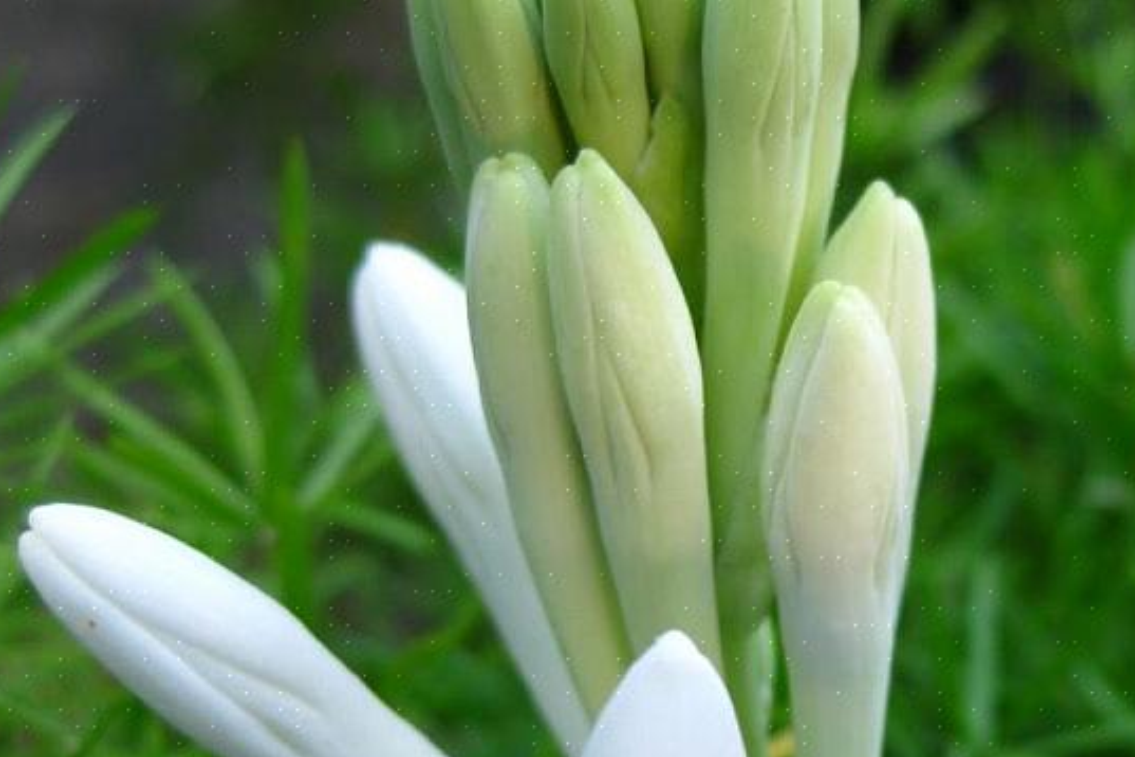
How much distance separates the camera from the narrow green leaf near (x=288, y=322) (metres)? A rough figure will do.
0.35
